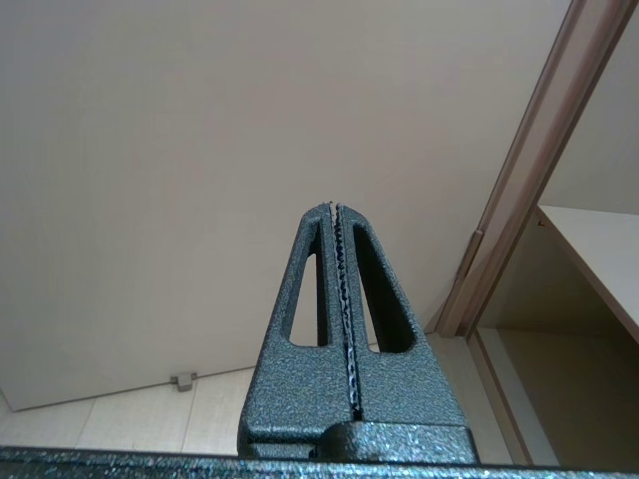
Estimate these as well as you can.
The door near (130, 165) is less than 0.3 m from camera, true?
No.
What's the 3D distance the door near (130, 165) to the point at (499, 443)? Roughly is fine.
I get 0.87 m.
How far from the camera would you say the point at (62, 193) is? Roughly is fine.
Roughly 0.57 m.
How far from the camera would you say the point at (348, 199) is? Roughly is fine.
That's 0.72 m.
